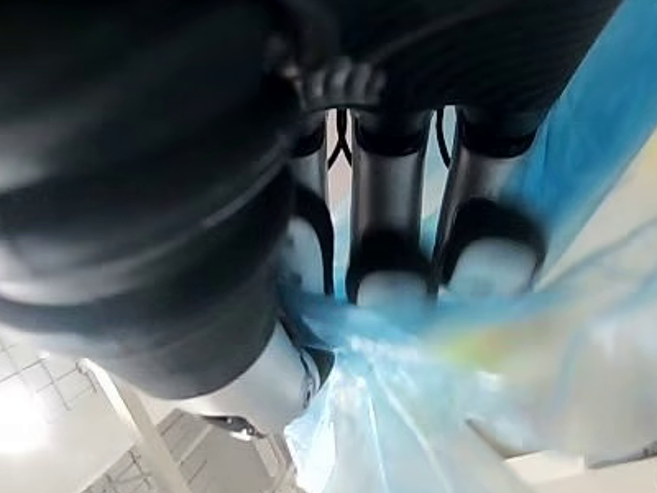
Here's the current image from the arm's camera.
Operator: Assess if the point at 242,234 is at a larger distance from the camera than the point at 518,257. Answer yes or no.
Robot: no
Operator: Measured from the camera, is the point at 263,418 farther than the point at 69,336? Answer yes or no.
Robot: yes
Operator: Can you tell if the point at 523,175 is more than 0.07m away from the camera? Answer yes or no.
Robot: yes
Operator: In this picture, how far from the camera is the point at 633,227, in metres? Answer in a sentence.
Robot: The depth of the point at 633,227 is 0.152m.
